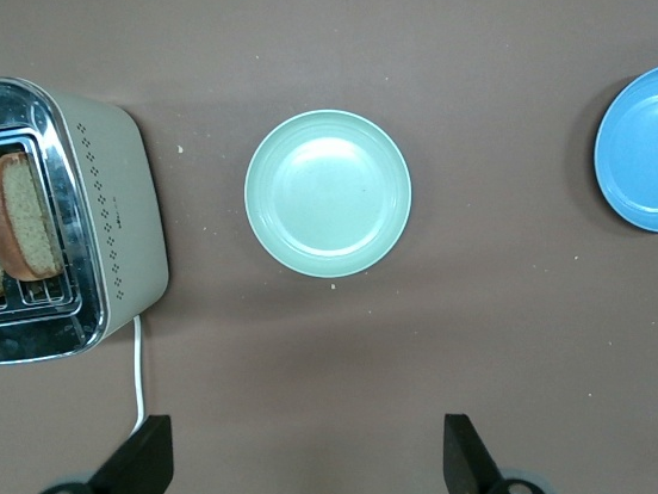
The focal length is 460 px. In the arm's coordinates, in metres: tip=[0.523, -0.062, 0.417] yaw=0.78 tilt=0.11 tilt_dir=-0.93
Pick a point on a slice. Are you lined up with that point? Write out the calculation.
Slice: pixel (13, 208)
Going straight down, the gripper lands at: (335, 232)
Offset right in the picture ≈ -0.246 m
Offset up in the picture ≈ 0.060 m
Picture right, in the arm's axes = (cos(yaw), sin(yaw)) = (cos(0.78), sin(0.78)) = (0.711, 0.703)
Picture up, in the arm's axes = (-sin(yaw), cos(yaw)) = (-0.703, 0.711)
Move = offset right × picture right + offset up × picture up = -0.246 × (0.711, 0.703) + 0.060 × (-0.703, 0.711) = (-0.217, -0.130) m
New position = tip + move = (0.523, -0.062) + (-0.217, -0.130) = (0.306, -0.192) m
Distance to move = √((-0.217)² + (-0.130)²) = 0.253 m
Lined up (within 0.02 m)? 0.253 ≥ 0.02, so no
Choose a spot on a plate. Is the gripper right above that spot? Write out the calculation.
Plate: pixel (328, 185)
Going straight down, the gripper lands at: (335, 232)
Offset right in the picture ≈ -0.007 m
Offset up in the picture ≈ 0.058 m
Picture right, in the arm's axes = (cos(yaw), sin(yaw)) = (cos(0.78), sin(0.78)) = (0.711, 0.703)
Picture up, in the arm's axes = (-sin(yaw), cos(yaw)) = (-0.703, 0.711)
Move = offset right × picture right + offset up × picture up = -0.007 × (0.711, 0.703) + 0.058 × (-0.703, 0.711) = (-0.046, 0.036) m
New position = tip + move = (0.523, -0.062) + (-0.046, 0.036) = (0.477, -0.026) m
Distance to move = √((-0.046)² + 0.036²) = 0.058 m
Lined up (within 0.02 m)? 0.058 ≥ 0.02, so no
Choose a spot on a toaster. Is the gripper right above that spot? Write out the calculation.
Toaster: pixel (81, 143)
Going straight down, the gripper lands at: (335, 232)
Offset right in the picture ≈ -0.222 m
Offset up in the picture ≈ 0.110 m
Picture right, in the arm's axes = (cos(yaw), sin(yaw)) = (cos(0.78), sin(0.78)) = (0.711, 0.703)
Picture up, in the arm's axes = (-sin(yaw), cos(yaw)) = (-0.703, 0.711)
Move = offset right × picture right + offset up × picture up = -0.222 × (0.711, 0.703) + 0.110 × (-0.703, 0.711) = (-0.235, -0.078) m
New position = tip + move = (0.523, -0.062) + (-0.235, -0.078) = (0.288, -0.140) m
Distance to move = √((-0.235)² + (-0.078)²) = 0.248 m
Lined up (within 0.02 m)? 0.248 ≥ 0.02, so no
